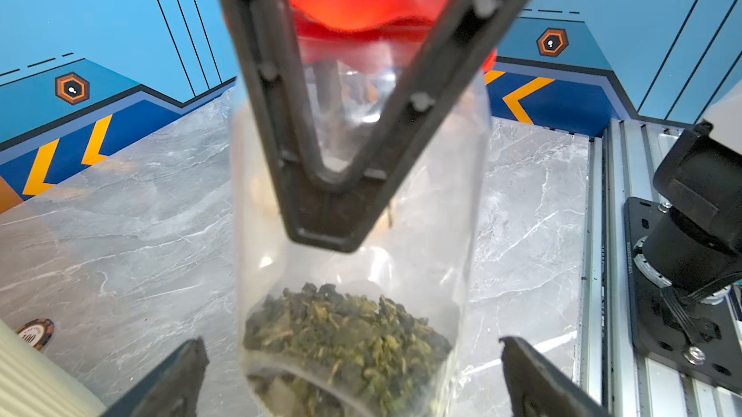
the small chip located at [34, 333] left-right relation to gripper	left
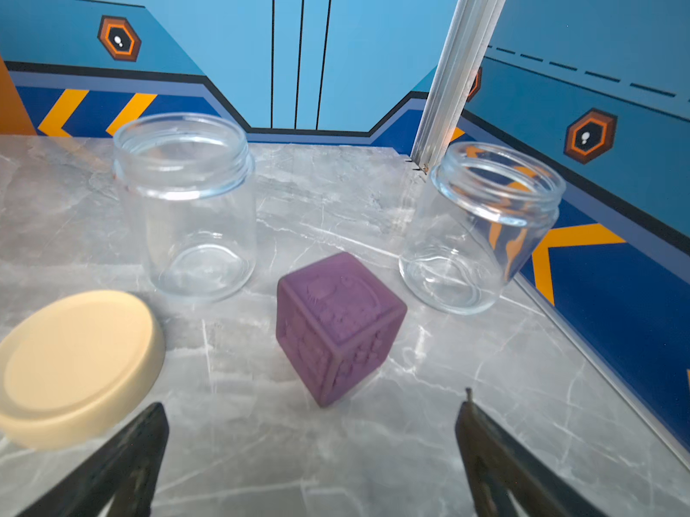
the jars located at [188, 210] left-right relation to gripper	left
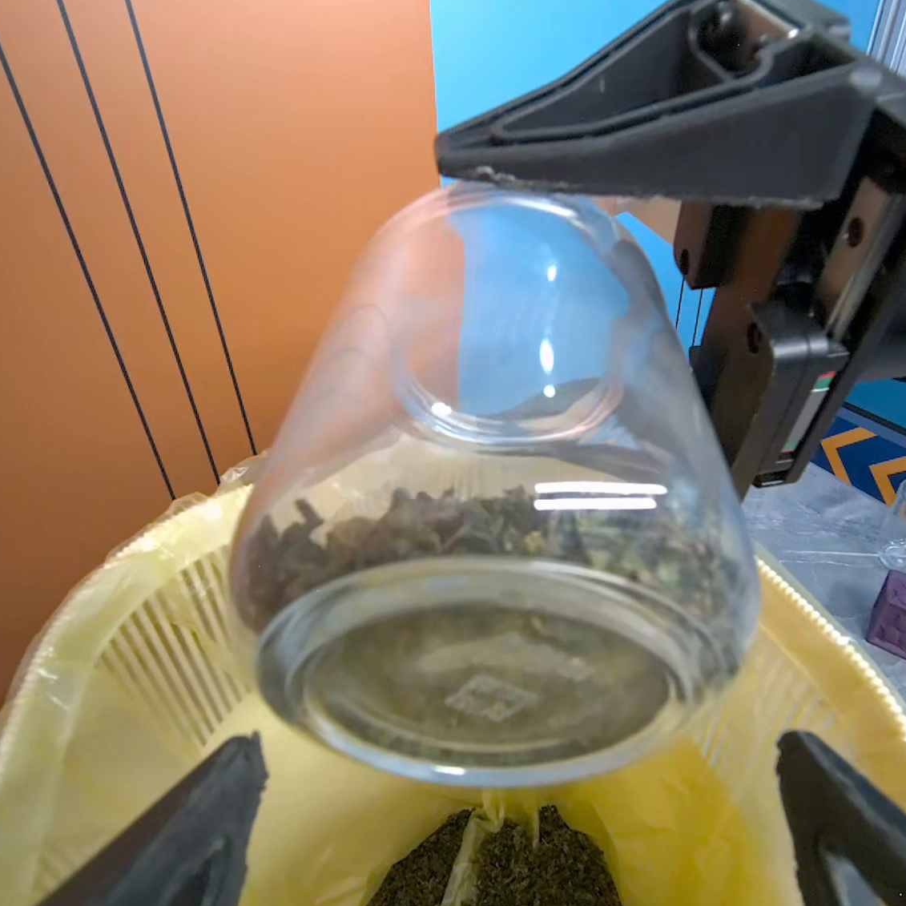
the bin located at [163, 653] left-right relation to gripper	left
